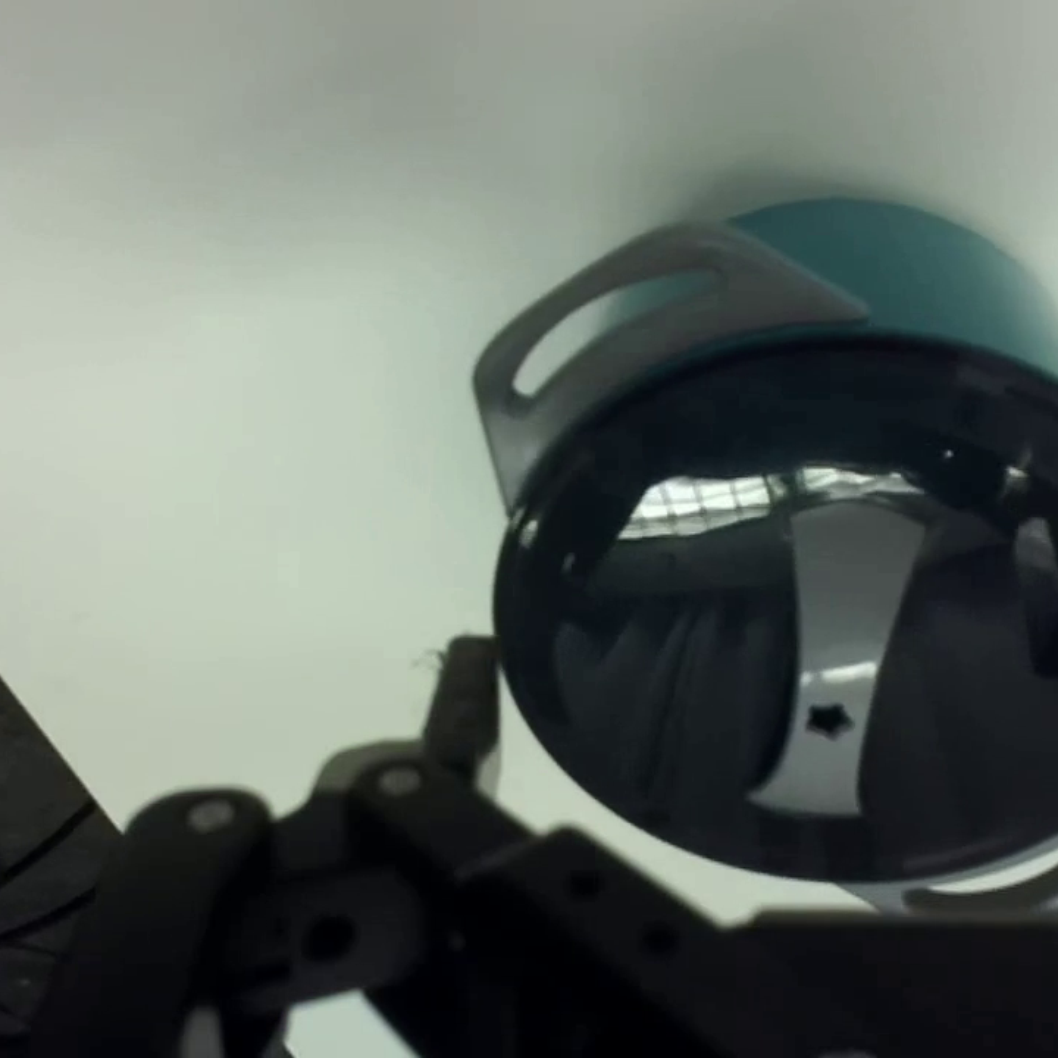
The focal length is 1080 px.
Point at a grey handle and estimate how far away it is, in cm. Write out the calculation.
Position in the image: (764, 296)
Edges: (482, 423), (785, 259)
Apparent size = √((785 − 482)² + (423 − 259)²) = 345 px
True size ≈ 5.2 cm
Distance = focal length × true size / apparent size = 1080 × 5.2 / 345 = 16.3 cm
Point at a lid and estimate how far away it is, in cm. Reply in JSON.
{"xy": [842, 538], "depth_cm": 15.9}
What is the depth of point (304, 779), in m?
0.35
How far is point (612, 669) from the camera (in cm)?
18.1
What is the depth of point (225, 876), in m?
0.10
